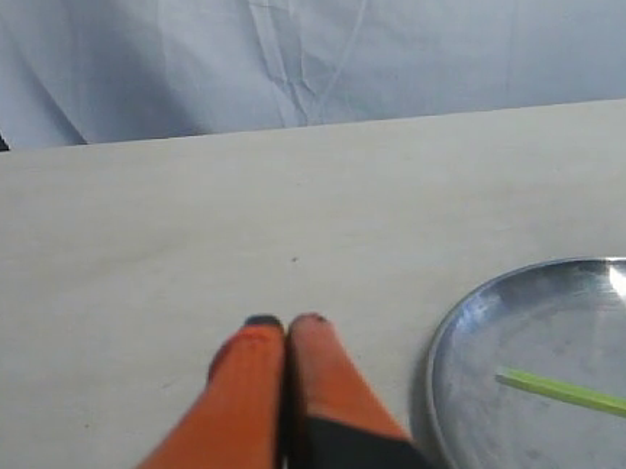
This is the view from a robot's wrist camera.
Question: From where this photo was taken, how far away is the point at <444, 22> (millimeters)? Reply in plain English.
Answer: Estimated at 751 millimeters.

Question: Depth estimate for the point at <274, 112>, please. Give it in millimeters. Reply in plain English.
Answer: It's roughly 780 millimeters from the lens.

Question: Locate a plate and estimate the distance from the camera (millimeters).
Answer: <458, 340>, 393 millimeters

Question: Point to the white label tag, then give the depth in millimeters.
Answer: I don't see any white label tag in this image.

